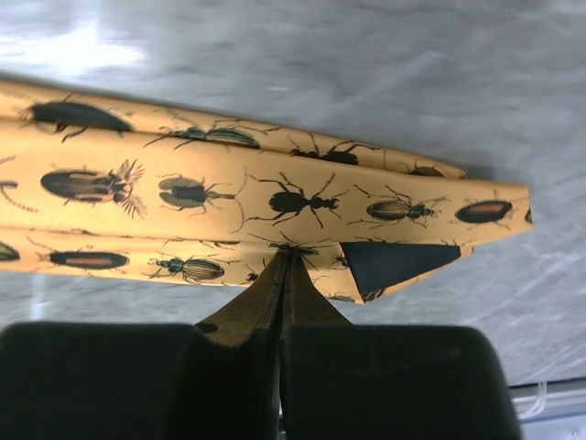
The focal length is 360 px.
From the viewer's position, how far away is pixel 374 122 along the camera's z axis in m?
0.114

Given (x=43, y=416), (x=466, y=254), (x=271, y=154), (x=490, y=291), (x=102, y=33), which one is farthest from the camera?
(x=490, y=291)

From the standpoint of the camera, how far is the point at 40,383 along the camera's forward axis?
1.21 inches

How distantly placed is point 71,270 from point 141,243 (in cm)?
2.8

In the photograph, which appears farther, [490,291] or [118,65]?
[490,291]

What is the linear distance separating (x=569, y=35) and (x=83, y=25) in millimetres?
133

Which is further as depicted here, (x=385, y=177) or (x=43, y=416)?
(x=385, y=177)

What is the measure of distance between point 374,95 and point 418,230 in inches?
2.19

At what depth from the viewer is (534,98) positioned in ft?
0.386

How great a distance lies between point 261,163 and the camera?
0.109 m

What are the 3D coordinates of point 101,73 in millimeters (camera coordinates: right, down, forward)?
(-51, -37, 92)

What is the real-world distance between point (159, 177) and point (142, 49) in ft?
0.113

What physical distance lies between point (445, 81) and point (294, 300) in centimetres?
7.9

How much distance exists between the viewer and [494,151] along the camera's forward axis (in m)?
0.131

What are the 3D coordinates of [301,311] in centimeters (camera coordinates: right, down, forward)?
(0.0, 2.2, 8.6)

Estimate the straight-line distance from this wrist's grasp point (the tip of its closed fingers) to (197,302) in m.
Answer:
0.048

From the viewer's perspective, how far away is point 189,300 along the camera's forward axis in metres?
0.160

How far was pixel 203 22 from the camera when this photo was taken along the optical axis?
3.46 inches

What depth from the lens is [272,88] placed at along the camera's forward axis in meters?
0.102

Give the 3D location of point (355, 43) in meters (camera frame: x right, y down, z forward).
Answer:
(0.015, -0.047, 0.097)

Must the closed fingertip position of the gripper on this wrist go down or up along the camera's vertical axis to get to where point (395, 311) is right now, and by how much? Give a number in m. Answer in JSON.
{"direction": "down", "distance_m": 0.032}

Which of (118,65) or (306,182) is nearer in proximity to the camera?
(118,65)

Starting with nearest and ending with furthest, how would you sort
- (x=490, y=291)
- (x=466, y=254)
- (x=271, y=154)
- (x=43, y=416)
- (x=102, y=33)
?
1. (x=43, y=416)
2. (x=102, y=33)
3. (x=271, y=154)
4. (x=466, y=254)
5. (x=490, y=291)

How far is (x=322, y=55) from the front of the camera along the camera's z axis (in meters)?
0.098

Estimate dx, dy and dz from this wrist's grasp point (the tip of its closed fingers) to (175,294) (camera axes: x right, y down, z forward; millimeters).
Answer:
(-49, 15, 7)

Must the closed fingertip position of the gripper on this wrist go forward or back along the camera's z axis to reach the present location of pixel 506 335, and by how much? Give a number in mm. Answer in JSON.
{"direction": "forward", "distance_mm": 91}

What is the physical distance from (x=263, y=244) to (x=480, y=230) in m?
0.086
